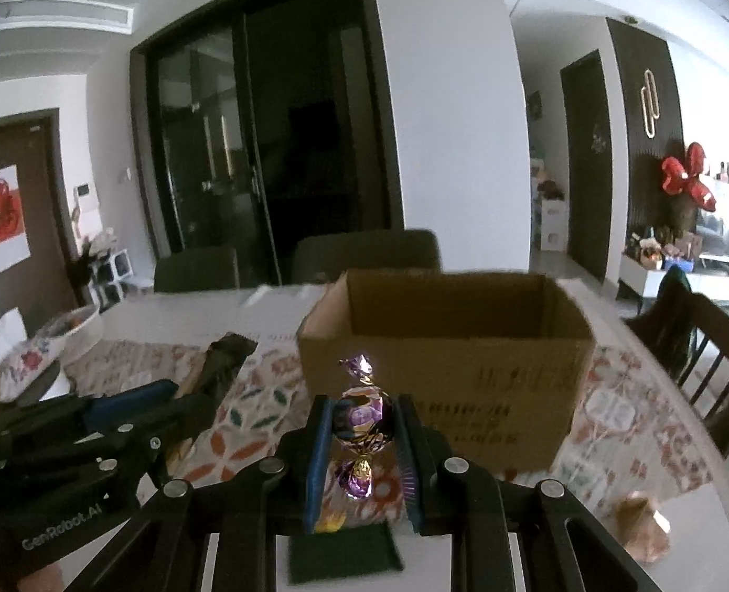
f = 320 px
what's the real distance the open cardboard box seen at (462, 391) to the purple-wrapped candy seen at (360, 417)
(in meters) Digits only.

0.15

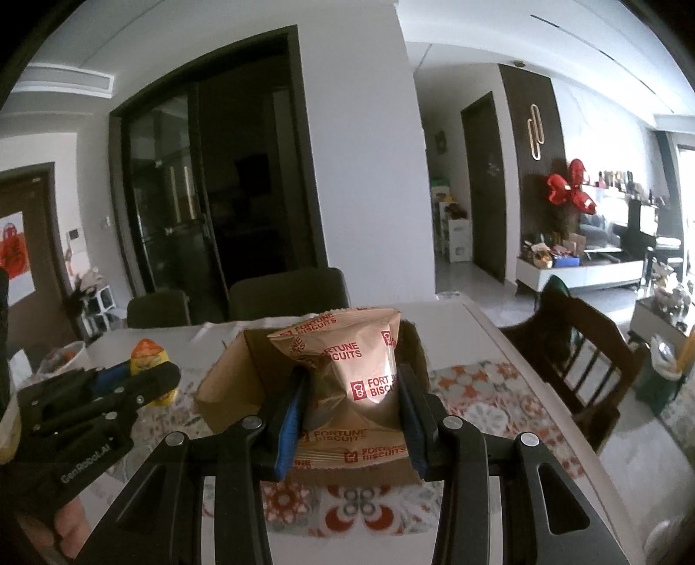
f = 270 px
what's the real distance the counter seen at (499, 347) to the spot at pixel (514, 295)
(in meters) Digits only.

2.28

